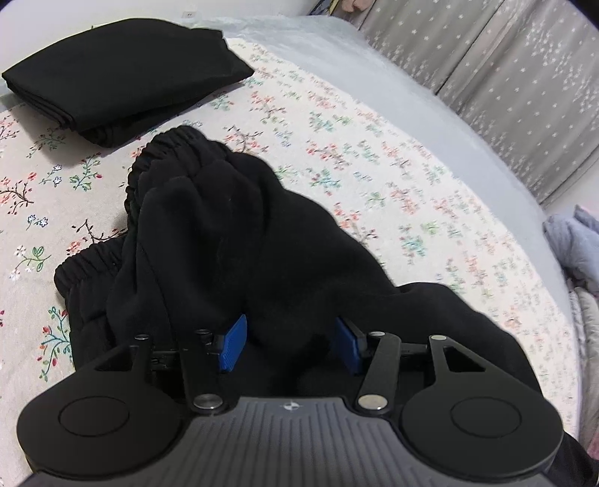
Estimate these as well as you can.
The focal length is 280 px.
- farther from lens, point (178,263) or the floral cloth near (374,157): the floral cloth near (374,157)
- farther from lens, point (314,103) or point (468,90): point (468,90)
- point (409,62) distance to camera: 158.7 cm
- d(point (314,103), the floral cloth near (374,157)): 13.3 cm
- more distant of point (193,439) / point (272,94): point (272,94)
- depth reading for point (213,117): 29.3 cm
